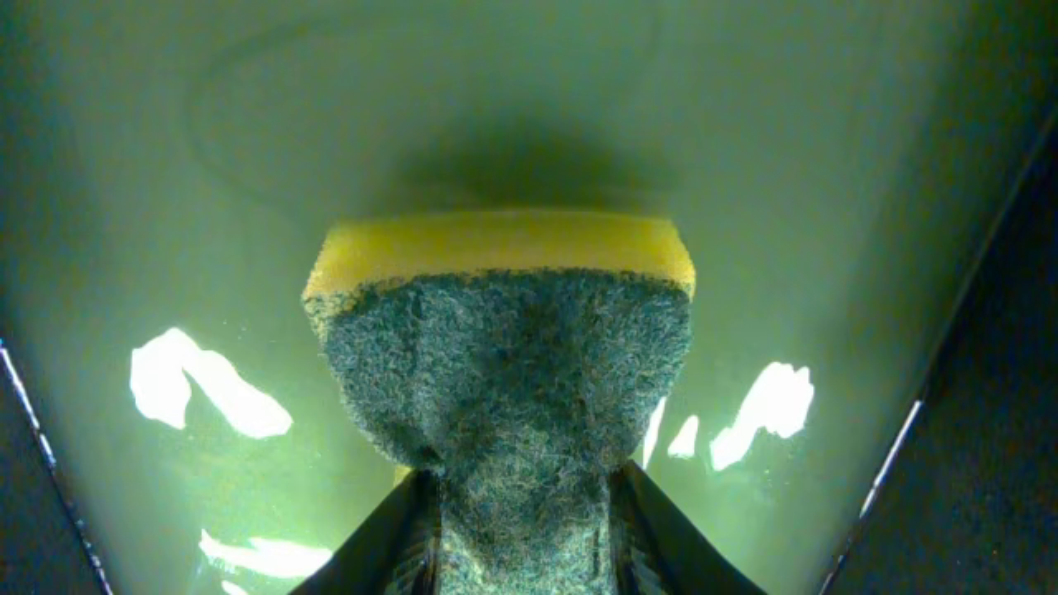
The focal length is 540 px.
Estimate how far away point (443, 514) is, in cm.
8.9
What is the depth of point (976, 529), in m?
0.093
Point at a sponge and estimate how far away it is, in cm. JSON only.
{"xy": [501, 316], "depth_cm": 7.2}
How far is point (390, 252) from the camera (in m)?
0.078
